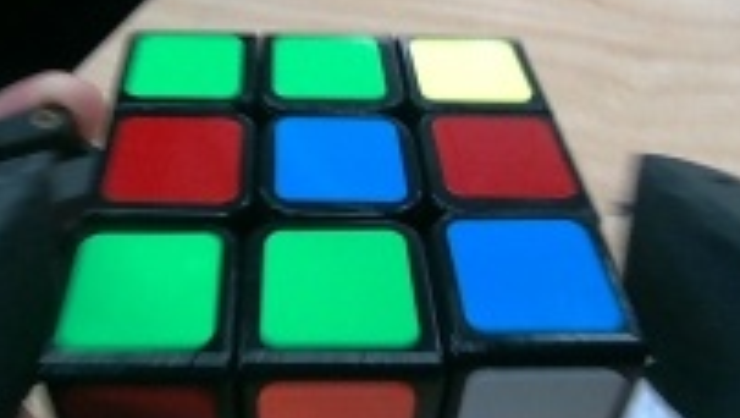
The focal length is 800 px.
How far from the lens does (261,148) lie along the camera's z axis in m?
0.082

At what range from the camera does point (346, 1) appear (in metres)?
0.385

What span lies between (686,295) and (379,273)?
0.107ft

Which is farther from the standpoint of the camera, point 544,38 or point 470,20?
point 470,20

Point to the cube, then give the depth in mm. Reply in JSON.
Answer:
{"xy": [331, 247], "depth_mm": 74}

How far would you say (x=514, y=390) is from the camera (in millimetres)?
73

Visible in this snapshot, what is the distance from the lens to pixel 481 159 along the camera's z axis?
8.4 cm

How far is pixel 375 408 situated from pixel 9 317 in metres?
0.035

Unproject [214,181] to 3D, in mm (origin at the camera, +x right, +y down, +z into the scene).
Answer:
(-15, -3, 77)

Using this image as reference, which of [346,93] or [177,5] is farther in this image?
[177,5]

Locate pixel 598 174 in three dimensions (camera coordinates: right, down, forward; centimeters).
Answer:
(6.9, -1.1, 25.4)

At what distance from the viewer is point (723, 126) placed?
248 millimetres

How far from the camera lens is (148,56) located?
8.9 cm

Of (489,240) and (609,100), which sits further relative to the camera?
(609,100)

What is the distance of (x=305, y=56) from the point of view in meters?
0.092

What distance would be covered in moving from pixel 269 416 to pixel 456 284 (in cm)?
2.3

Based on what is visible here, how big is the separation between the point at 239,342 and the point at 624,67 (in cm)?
23.5

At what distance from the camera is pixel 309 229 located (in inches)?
2.98
